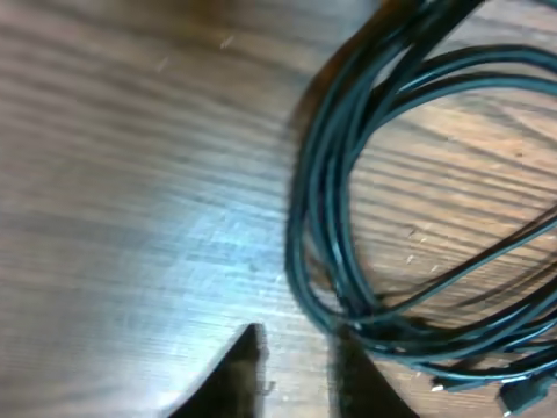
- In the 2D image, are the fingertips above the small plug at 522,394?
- Yes.
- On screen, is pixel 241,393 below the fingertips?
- Yes.
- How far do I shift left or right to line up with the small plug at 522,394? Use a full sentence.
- Compared with the fingertips, the small plug at 522,394 sits off to the side by 12.0 centimetres to the right.
